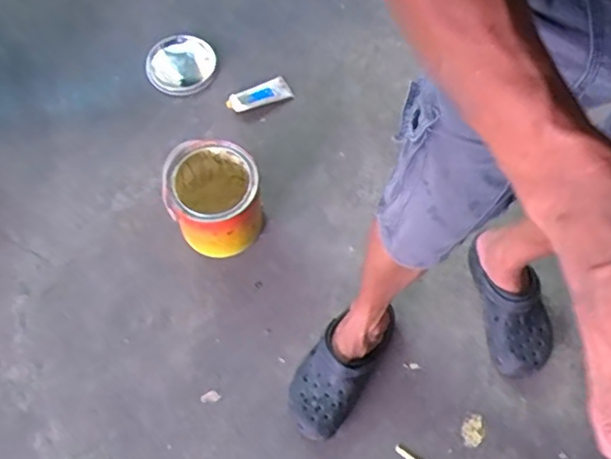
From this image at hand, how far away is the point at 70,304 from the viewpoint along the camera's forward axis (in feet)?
3.676

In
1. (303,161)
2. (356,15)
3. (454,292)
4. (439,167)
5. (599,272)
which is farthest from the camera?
(356,15)

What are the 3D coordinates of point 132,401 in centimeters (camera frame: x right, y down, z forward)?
(-29.6, 29.5, 107.1)

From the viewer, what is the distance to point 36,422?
1055 millimetres

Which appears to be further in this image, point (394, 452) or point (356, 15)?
point (356, 15)

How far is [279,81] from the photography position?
1362mm

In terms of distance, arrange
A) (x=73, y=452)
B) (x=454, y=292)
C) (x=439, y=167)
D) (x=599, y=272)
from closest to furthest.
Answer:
(x=599, y=272) → (x=439, y=167) → (x=73, y=452) → (x=454, y=292)

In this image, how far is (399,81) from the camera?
1.341 m

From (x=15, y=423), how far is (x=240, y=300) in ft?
1.429

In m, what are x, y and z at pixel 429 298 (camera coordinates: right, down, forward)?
(0.224, 0.125, 1.153)

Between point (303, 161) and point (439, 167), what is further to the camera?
point (303, 161)

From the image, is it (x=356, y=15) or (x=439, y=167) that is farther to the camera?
(x=356, y=15)

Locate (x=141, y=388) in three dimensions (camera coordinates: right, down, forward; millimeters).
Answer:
(-284, 275, 1083)

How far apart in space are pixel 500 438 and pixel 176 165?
720mm

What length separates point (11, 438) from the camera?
1046 mm

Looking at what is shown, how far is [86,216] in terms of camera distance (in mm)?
1204

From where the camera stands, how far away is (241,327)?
1.123m

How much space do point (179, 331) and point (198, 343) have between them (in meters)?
0.040

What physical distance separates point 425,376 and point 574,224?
0.815 m

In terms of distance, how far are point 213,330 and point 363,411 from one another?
0.298 metres

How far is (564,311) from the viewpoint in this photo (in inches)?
45.13

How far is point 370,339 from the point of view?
3.385ft

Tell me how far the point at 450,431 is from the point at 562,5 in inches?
29.81
